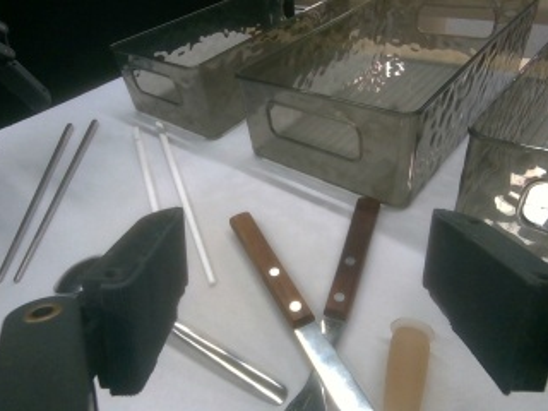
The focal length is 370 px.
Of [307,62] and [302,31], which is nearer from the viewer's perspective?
[307,62]

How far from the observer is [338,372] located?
0.588 feet

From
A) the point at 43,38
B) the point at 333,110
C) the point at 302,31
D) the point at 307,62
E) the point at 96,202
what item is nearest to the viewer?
the point at 333,110

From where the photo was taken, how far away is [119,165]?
0.365m

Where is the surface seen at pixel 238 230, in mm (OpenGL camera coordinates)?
(-24, -17, -255)

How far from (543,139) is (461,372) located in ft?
0.740

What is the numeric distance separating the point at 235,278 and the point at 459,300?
0.171 m

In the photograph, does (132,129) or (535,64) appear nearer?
(535,64)

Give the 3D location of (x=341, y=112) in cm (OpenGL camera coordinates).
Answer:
(4.4, 6.1, -24.3)

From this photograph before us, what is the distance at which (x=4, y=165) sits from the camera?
39.8 centimetres

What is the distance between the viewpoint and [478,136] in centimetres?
19.0

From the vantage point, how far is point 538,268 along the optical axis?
68 mm

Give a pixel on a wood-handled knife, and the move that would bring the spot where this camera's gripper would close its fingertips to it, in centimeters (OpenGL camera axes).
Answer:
(269,271), offset (-1.1, -3.3, -11.2)

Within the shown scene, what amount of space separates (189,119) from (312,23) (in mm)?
180

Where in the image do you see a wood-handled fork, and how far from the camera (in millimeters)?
[350,257], 226 millimeters

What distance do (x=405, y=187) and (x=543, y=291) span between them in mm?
195

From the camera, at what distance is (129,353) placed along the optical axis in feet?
0.219

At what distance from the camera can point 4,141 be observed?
0.440 meters

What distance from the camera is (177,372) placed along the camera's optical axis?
0.197 meters

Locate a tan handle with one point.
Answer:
(408, 363)
